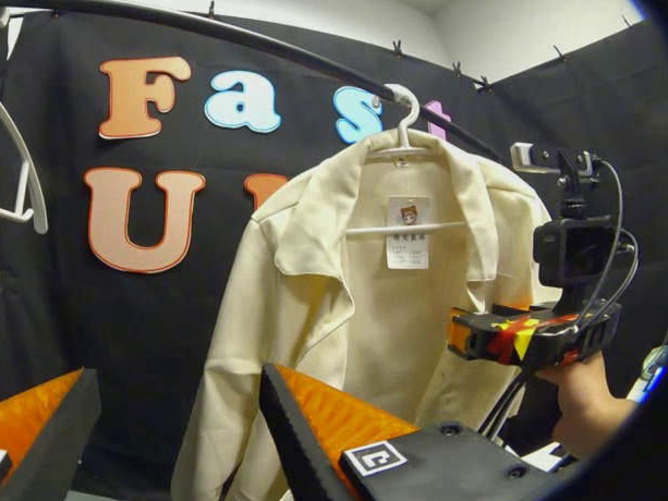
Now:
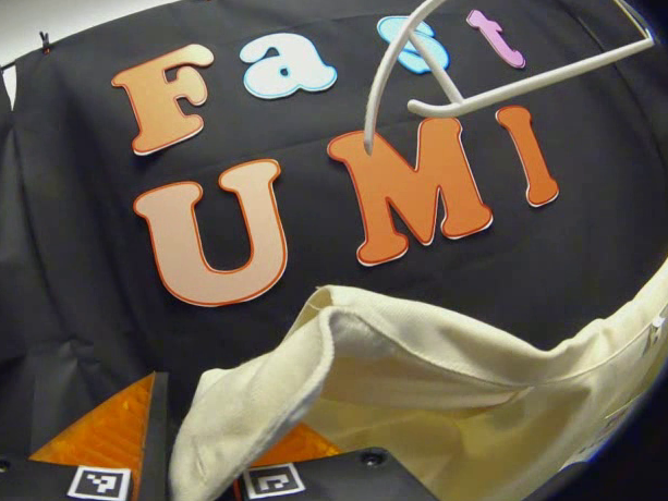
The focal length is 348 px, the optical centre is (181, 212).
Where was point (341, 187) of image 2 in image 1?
[243, 211]
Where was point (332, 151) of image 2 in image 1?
[248, 184]
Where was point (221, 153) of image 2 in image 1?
[166, 156]
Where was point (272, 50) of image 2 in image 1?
[239, 86]
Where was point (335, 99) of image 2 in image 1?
[268, 143]
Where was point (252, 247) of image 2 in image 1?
[164, 235]
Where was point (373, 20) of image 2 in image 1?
[335, 85]
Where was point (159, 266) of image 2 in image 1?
[90, 228]
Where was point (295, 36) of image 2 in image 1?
[263, 79]
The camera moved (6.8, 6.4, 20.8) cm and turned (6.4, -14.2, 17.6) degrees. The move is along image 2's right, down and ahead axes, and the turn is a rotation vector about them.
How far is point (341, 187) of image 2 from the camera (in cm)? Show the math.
Same point in image 1: (243, 211)
Lens distortion: too large to triangulate
Depth ≈ 68.5 cm
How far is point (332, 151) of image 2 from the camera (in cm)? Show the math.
Same point in image 1: (248, 184)
Lens distortion: too large to triangulate
Depth ≈ 69.7 cm
